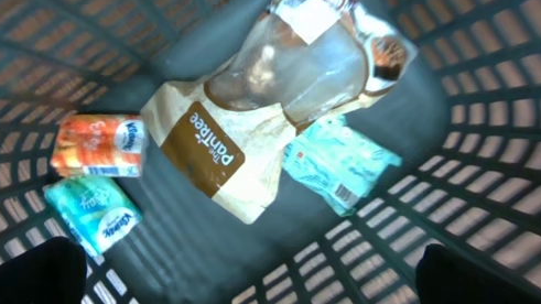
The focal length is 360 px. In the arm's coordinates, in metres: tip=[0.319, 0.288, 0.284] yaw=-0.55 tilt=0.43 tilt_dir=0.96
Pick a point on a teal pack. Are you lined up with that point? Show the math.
Teal pack: pixel (336, 161)
Where the gripper would land: (240, 168)
Error right in the picture ≈ 0.088 m
Error up in the picture ≈ 0.004 m
Picture right, in the arm's axes = (cos(yaw), sin(yaw)) = (cos(-0.55), sin(-0.55)) = (0.853, -0.523)
Picture up, in the arm's axes = (-sin(yaw), cos(yaw)) = (0.523, 0.853)
Move = error right · picture right + error up · picture up = 0.088 · (0.853, -0.523) + 0.004 · (0.523, 0.853) = (0.077, -0.043) m
Target = tip + move = (0.319, 0.288) + (0.077, -0.043) = (0.396, 0.245) m
Length of the move = √(0.077² + (-0.043)²) = 0.088 m
Lined up (within 0.02 m)? 0.088 ≥ 0.02, so no
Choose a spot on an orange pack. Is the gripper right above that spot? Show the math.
Orange pack: pixel (100, 139)
Where the gripper would land: (240, 168)
Error right in the picture ≈ -0.125 m
Error up in the picture ≈ 0.022 m
Picture right, in the arm's axes = (cos(yaw), sin(yaw)) = (cos(-0.55), sin(-0.55)) = (0.853, -0.523)
Picture up, in the arm's axes = (-sin(yaw), cos(yaw)) = (0.523, 0.853)
Move = error right · picture right + error up · picture up = -0.125 · (0.853, -0.523) + 0.022 · (0.523, 0.853) = (-0.095, 0.084) m
Target = tip + move = (0.319, 0.288) + (-0.095, 0.084) = (0.224, 0.372) m
Length of the move = √((-0.095)² + 0.084²) = 0.127 m
Lined up (within 0.02 m)? 0.127 ≥ 0.02, so no
